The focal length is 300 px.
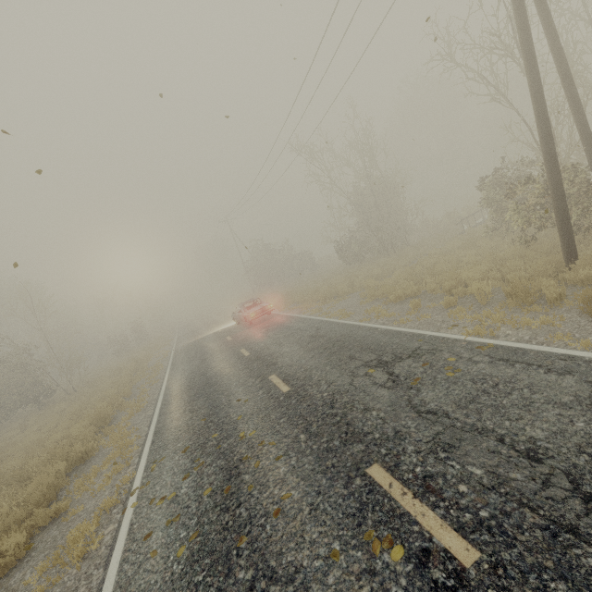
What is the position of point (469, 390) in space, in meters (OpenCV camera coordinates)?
(2.69, 1.47, 4.59)

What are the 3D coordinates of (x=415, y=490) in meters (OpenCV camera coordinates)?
(1.34, 2.18, 3.31)

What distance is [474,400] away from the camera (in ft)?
14.2

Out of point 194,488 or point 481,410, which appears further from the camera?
point 194,488

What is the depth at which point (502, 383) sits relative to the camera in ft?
14.7

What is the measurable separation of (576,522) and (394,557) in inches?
60.9

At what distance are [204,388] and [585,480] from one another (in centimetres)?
954

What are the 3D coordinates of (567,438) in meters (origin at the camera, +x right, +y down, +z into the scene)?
(2.94, 1.55, 3.21)

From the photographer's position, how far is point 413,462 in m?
3.69

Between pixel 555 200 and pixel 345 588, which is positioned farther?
pixel 555 200

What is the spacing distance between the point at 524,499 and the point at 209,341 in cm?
1789

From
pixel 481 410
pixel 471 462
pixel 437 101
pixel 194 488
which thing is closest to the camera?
pixel 471 462

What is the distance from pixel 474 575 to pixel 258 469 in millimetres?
3215

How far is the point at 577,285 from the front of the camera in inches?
275

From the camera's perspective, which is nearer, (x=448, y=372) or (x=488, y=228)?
(x=448, y=372)

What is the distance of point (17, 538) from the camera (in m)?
5.59

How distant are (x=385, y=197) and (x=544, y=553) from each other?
23383 millimetres

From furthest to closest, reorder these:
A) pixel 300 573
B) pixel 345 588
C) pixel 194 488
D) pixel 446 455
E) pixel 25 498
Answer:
pixel 25 498 → pixel 194 488 → pixel 446 455 → pixel 300 573 → pixel 345 588

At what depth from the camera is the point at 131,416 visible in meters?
11.3

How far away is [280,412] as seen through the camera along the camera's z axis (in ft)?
20.7
